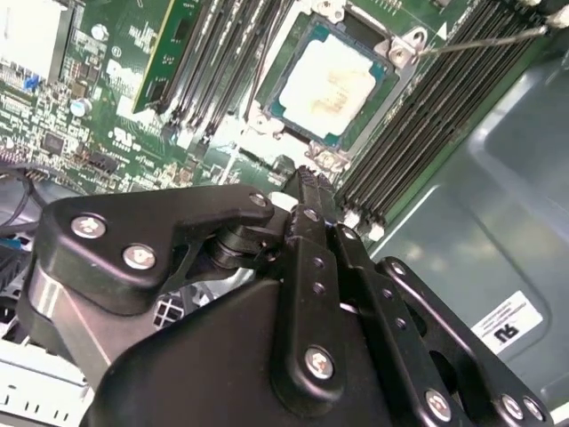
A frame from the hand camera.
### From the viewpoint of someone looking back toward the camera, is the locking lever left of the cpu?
yes

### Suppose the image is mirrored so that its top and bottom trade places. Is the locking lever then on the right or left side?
right

